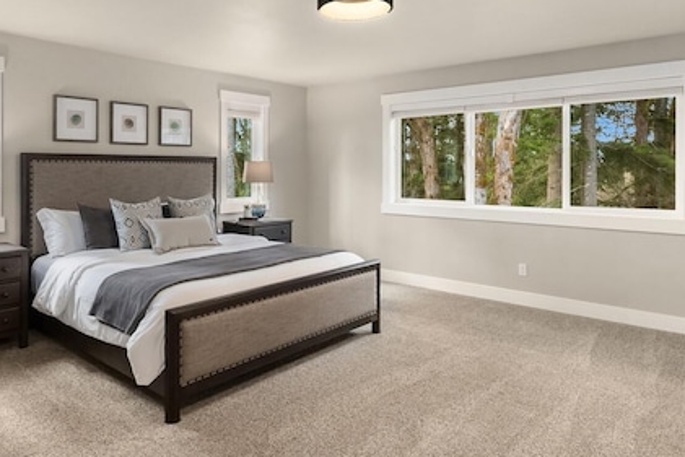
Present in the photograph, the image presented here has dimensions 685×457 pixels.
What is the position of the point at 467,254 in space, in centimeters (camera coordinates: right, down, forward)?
(122, 24, 560)

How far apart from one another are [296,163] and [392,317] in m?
2.61

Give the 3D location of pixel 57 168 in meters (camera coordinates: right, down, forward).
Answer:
(-2.34, -0.49, 4.14)

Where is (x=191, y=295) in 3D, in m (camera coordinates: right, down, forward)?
(-0.85, 0.37, 2.94)

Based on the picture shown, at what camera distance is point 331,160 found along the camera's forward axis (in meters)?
6.51

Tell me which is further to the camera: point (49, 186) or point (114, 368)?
point (49, 186)

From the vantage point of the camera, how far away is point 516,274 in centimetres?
535

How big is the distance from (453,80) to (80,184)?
12.2ft

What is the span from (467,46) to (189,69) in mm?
2669

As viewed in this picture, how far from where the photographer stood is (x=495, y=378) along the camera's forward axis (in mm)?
3501

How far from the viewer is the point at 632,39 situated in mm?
4564

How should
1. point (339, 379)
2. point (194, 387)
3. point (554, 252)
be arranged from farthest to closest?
point (554, 252)
point (339, 379)
point (194, 387)

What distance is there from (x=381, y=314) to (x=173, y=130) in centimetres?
264

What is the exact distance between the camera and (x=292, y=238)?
6264 millimetres

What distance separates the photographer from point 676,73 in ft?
14.6

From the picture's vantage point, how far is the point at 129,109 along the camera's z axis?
15.4 ft

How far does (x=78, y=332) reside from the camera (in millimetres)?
3403

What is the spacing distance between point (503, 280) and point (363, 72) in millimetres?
2540

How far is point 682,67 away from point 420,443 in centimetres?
362

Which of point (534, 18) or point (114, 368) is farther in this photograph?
point (534, 18)

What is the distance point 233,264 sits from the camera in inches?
142

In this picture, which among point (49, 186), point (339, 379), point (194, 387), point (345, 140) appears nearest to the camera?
point (194, 387)

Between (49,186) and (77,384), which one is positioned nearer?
(77,384)
